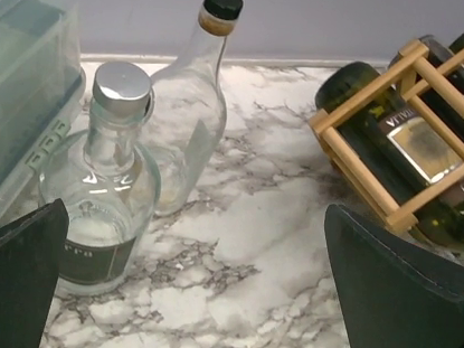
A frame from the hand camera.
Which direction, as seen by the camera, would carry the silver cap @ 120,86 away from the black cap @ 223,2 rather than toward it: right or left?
left

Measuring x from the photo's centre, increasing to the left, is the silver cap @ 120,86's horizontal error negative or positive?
positive

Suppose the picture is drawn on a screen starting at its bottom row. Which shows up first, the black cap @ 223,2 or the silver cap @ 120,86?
the silver cap

